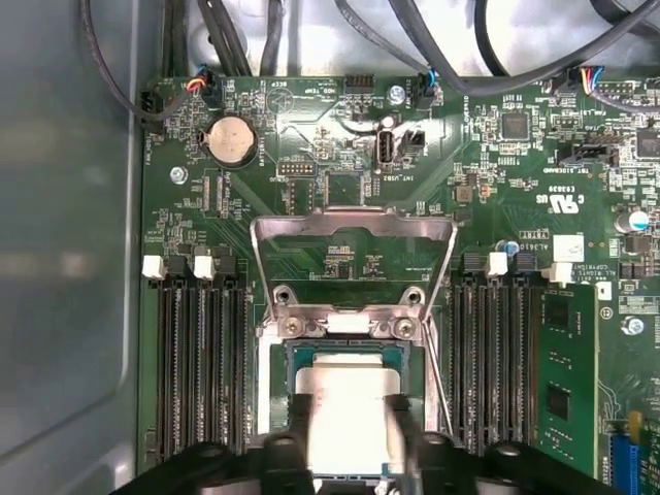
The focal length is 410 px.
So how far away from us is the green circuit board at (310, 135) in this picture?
178 millimeters
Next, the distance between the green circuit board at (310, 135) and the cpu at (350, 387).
106 millimeters
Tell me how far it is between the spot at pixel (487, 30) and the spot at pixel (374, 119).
73 millimeters
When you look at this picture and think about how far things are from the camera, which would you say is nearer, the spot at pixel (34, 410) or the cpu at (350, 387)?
The spot at pixel (34, 410)
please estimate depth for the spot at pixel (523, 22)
191 millimeters
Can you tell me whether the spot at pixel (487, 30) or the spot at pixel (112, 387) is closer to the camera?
The spot at pixel (112, 387)
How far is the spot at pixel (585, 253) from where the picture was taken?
174 millimeters
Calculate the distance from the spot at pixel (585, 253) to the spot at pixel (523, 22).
112 millimeters
